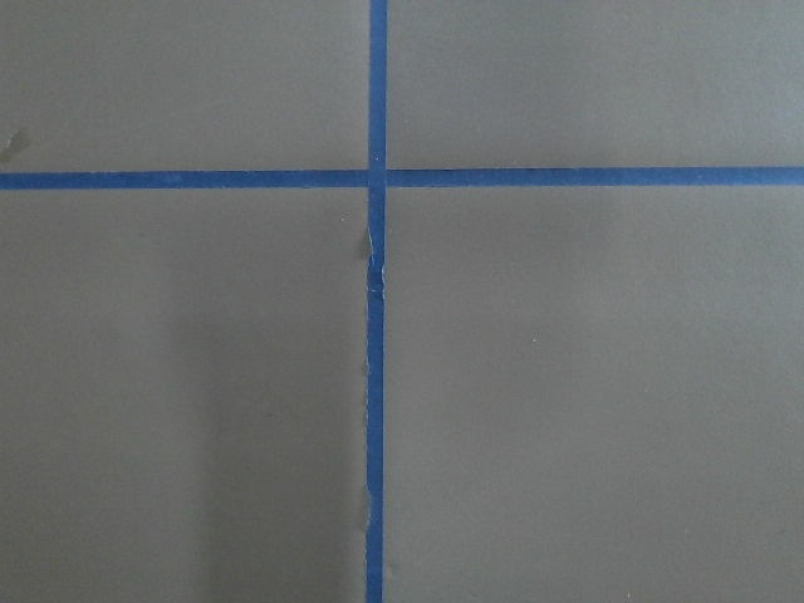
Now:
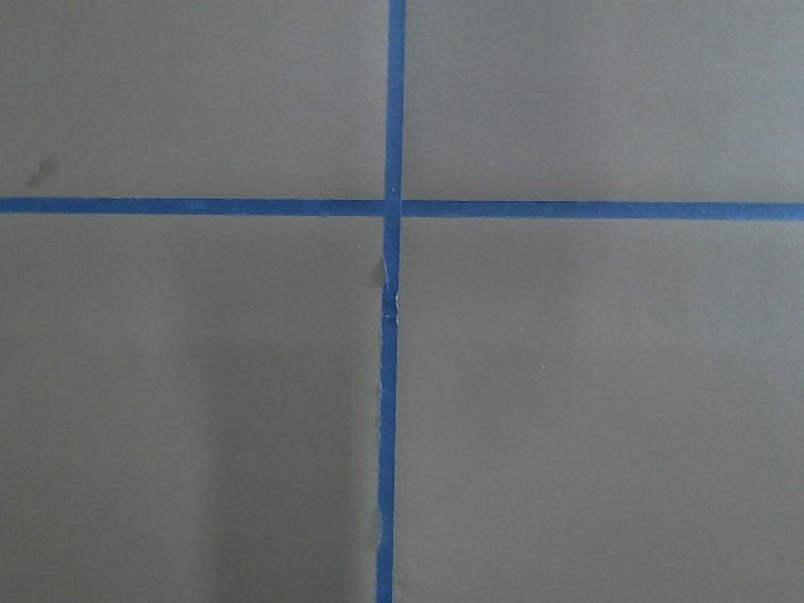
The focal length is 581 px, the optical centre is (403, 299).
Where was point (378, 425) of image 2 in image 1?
[366, 402]
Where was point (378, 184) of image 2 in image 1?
[362, 153]
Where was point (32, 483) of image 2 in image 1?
[11, 467]
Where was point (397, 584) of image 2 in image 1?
[388, 565]
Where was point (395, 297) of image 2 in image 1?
[381, 270]
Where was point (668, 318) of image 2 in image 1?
[664, 288]
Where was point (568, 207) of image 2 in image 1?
[559, 175]
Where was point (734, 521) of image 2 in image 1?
[732, 496]
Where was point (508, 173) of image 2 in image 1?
[496, 140]
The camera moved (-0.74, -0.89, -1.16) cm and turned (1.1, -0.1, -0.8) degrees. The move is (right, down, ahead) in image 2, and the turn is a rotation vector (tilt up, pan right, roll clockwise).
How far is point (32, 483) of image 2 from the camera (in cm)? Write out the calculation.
Match in image 1: (11, 467)
Lens distortion: small
With the camera's turn undone = (11, 467) rotated by (-1.1, 0.1, 0.8) degrees = (8, 473)
Parallax in x = 8 - 32 = -24 px
Pixels from centre = 8 - 403 = -395 px
Depth = (focal length * move right - pixels from centre * move ahead) / parallax = (581 * (-0.74) - (-395) * (-1.16)) / (-24) = (-429.94 - 458.2) / (-24) = -888.14 / (-24) = 37.0 cm
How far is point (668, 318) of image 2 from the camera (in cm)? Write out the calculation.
Match in image 1: (664, 288)
Lens distortion: small
With the camera's turn undone = (664, 288) rotated by (-1.1, 0.1, 0.8) degrees = (665, 303)
Parallax in y = 303 - 318 = -15 px
Pixels from centre = 303 - 299 = 4 px
Depth = (focal length * move down - pixels from centre * move ahead) / parallax = (581 * (-0.89) - 4 * (-1.16)) / (-15) = (-517.09 - (-4.64)) / (-15) = -512.45 / (-15) = 34.2 cm
